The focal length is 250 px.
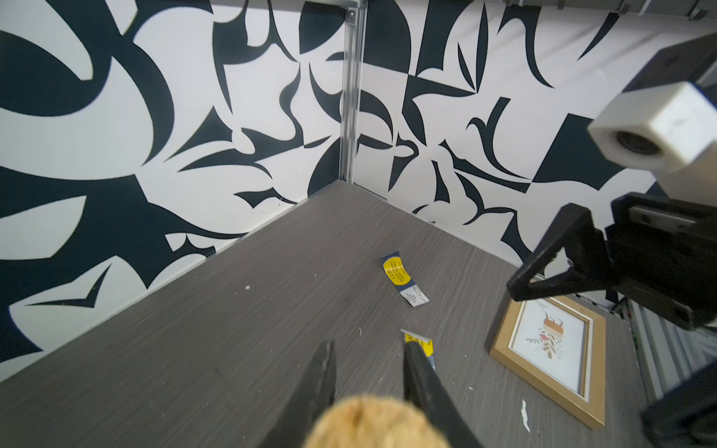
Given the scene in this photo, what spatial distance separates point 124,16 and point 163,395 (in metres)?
0.435

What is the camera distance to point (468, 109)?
54.5cm

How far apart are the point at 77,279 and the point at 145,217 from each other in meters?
0.109

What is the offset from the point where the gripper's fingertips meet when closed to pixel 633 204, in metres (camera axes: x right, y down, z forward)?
(0.177, -0.057, 0.070)

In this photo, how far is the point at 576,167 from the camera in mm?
484

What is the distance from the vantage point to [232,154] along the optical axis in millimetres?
480

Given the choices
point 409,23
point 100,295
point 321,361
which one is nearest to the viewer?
point 321,361

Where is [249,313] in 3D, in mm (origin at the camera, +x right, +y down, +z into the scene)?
(-191, 151, 410)

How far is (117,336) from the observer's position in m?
0.360

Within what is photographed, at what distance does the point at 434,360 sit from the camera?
38.8 centimetres

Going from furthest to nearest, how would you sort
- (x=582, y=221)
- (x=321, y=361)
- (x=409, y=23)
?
1. (x=409, y=23)
2. (x=582, y=221)
3. (x=321, y=361)

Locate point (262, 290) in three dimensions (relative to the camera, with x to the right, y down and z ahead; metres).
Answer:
(-0.184, 0.126, 0.446)

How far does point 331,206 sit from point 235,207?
0.228 meters

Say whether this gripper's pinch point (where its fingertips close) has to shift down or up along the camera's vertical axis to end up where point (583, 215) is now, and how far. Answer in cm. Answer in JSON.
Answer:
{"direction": "up", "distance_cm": 5.0}

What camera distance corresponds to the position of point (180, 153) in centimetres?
40.5

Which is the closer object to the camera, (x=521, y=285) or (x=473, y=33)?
(x=521, y=285)

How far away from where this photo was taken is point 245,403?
319 mm

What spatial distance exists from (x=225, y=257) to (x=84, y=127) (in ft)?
0.870

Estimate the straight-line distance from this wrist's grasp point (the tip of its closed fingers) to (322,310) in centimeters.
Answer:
35.8

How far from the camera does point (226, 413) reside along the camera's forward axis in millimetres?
309

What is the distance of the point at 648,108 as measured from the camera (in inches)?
4.01

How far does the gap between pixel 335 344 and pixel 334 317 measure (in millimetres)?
45

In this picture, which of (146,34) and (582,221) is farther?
(146,34)

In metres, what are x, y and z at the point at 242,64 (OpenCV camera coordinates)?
(-0.213, -0.244, 0.433)

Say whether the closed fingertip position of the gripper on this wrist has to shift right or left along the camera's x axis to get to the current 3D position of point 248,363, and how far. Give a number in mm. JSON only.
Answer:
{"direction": "left", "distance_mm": 166}

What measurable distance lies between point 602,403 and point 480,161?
17.01 inches

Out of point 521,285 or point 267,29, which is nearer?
point 521,285
